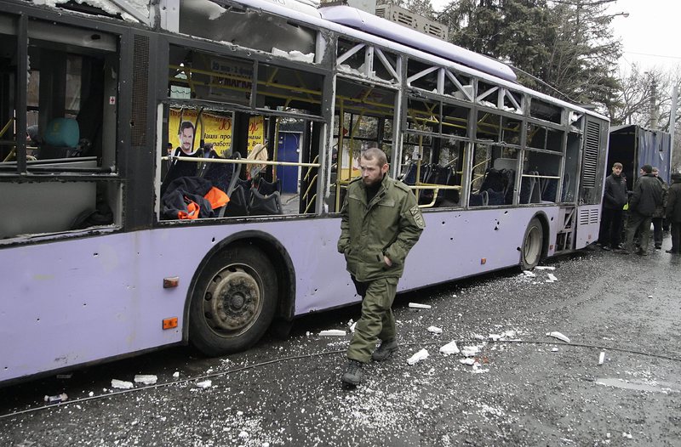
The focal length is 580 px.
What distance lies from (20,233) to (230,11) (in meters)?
2.25

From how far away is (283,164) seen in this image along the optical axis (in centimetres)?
508

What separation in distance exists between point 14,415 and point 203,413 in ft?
3.74

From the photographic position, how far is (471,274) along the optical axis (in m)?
8.01

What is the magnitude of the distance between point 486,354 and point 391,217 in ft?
6.11

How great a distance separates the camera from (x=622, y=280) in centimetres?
968

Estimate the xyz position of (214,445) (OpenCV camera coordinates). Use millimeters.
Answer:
(-744, 1310, 3406)

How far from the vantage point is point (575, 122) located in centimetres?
1043

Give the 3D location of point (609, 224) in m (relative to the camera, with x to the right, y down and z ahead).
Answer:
(6.26, 0.03, 13.45)

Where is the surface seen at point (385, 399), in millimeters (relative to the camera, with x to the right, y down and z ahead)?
(324, 1281, 4199)

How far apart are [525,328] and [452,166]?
11.5ft

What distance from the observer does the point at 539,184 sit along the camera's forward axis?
9.77 m

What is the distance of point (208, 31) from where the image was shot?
174 inches

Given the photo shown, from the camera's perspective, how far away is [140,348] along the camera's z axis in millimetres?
4113

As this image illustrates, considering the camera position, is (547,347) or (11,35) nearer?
(11,35)

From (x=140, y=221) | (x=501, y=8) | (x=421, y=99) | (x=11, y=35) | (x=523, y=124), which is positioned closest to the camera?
(x=11, y=35)

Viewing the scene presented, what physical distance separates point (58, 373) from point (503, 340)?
13.3 ft

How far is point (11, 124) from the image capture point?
4.07 m

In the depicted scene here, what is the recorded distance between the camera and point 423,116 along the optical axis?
738 cm

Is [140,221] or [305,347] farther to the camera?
[305,347]

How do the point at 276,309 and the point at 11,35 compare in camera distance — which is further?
the point at 276,309

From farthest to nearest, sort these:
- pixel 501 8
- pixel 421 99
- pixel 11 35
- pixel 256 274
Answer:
pixel 501 8, pixel 421 99, pixel 256 274, pixel 11 35

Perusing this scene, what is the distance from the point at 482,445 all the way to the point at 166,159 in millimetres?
3046
